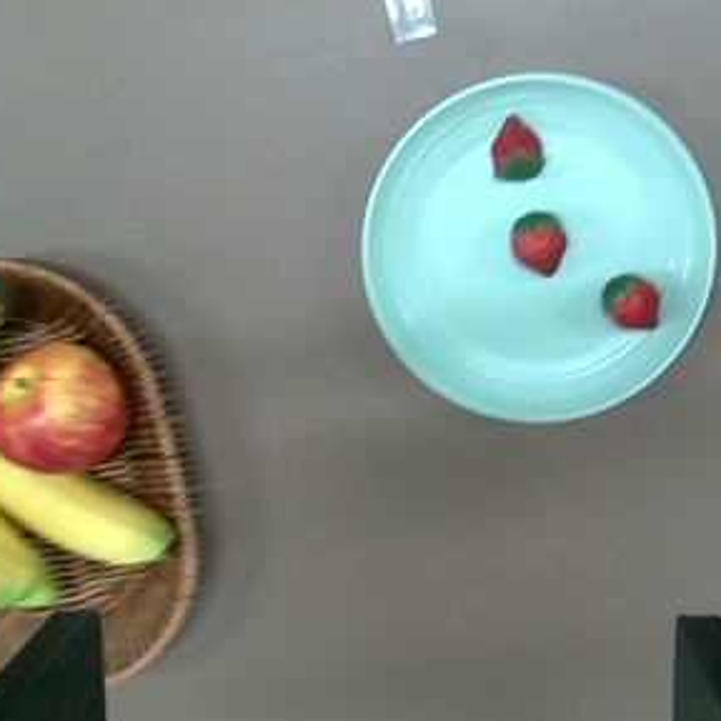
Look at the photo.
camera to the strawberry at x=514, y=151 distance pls Close to 54 centimetres.
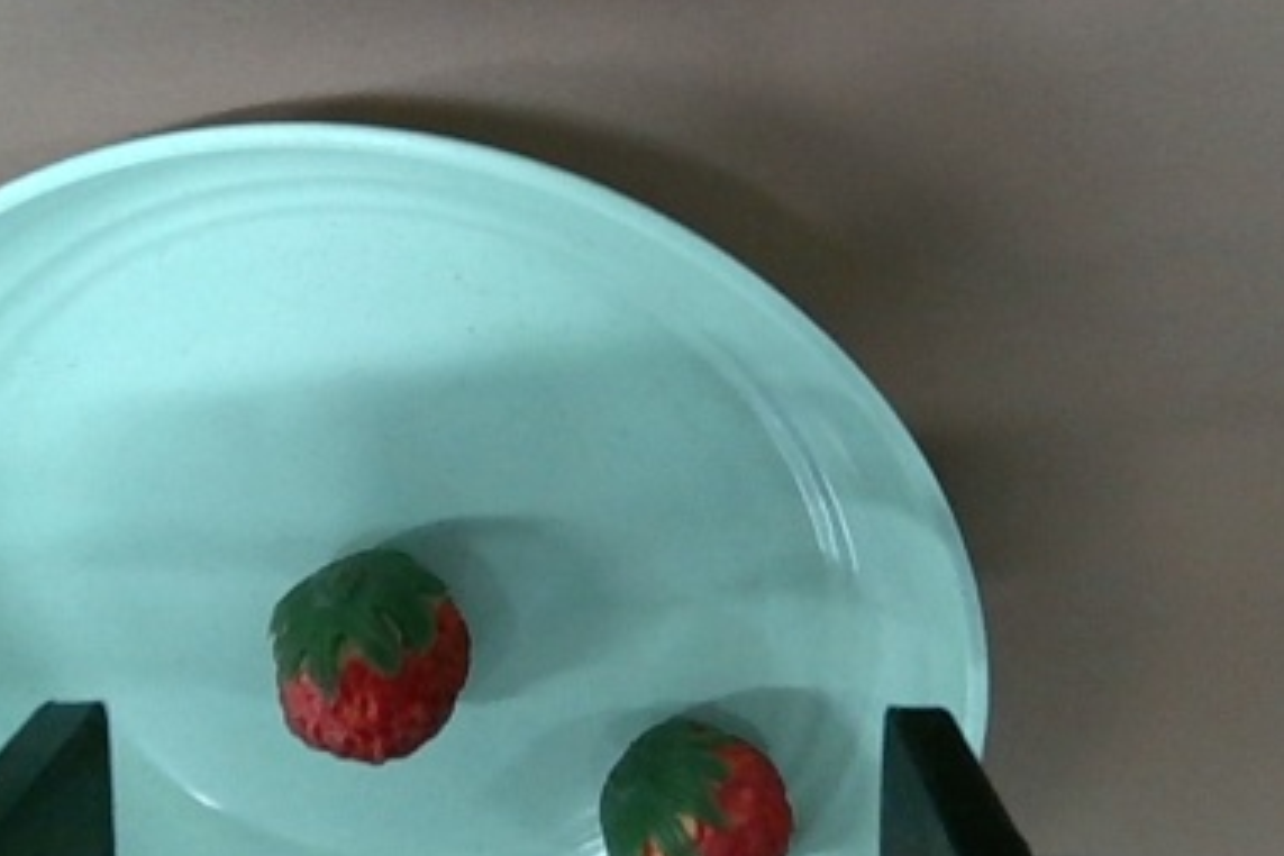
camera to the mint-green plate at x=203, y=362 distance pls Close to 21 centimetres.
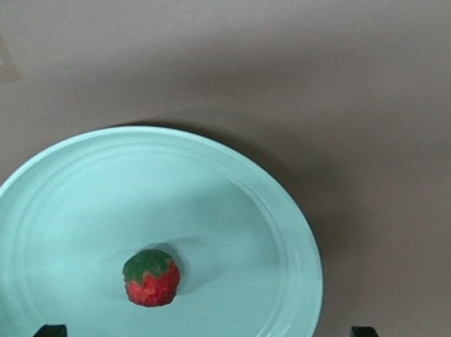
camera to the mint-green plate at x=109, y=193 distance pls Close to 28 centimetres.
